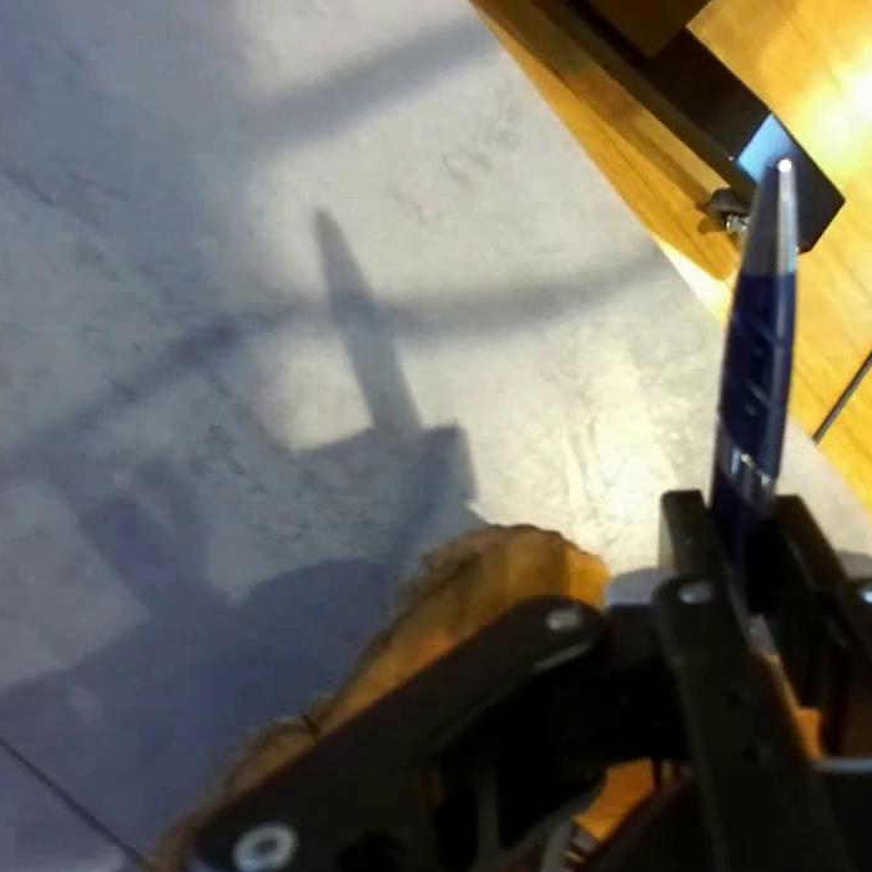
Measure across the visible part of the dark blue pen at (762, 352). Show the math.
Real size ≈ 1.1 cm
Opposite edges: (725, 349), (793, 356)
Size in pixels = sqrt((793 - 725)^2 + (356 - 349)^2) = 68 px
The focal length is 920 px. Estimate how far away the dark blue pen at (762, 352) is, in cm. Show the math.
Depth = focal length * real size / size in pixels = 920 * 1.1 / 68 = 14.9 cm
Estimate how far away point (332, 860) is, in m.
0.083
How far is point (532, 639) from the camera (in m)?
0.116
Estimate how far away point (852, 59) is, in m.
1.178
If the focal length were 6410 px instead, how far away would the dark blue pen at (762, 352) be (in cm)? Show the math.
Depth = focal length * real size / size in pixels = 6410 * 1.1 / 68 = 103.7 cm
